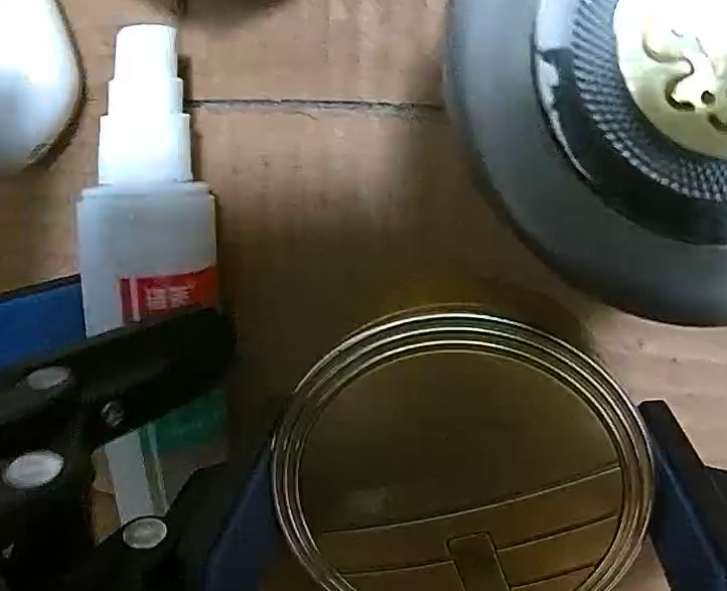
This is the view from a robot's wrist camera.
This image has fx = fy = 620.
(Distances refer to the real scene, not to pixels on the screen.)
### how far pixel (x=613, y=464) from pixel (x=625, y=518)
approx. 1.0 centimeters

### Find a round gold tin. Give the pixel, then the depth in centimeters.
(x=464, y=474), 9.4 centimeters

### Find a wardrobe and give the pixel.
no wardrobe visible

